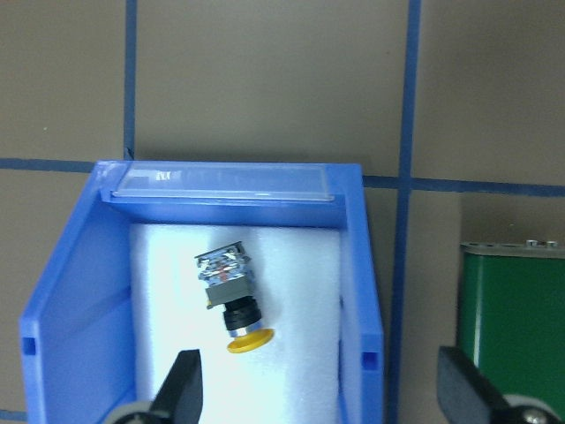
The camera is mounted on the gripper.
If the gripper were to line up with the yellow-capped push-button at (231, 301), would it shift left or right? Left
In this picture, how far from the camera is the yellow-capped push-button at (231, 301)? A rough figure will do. 0.31 m
